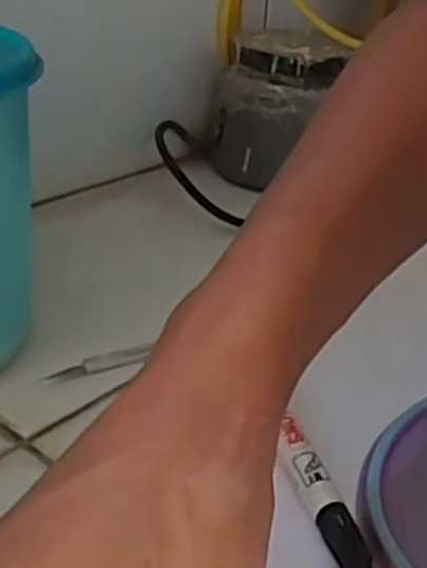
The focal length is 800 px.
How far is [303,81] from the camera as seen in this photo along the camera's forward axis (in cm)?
59.2

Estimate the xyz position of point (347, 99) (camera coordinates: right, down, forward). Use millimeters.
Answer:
(48, -67, 280)

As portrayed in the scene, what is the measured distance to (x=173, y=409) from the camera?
0.20 metres

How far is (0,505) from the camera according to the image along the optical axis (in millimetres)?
351

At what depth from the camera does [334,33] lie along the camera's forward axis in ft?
2.03

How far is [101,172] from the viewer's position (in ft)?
2.11

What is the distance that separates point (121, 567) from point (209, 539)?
0.02 metres

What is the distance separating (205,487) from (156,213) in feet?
1.48

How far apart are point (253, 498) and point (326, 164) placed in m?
0.11

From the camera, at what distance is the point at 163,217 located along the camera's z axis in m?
0.62

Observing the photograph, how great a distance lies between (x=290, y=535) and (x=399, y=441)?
75 mm

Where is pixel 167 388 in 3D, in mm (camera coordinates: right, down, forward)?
(-11, 25, 207)

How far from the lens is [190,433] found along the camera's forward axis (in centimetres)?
19.7

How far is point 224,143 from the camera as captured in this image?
646mm

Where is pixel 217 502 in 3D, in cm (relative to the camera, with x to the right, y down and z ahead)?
(0.2, 4.9, 18.8)

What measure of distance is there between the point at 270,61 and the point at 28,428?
1.106 feet

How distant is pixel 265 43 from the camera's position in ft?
2.03
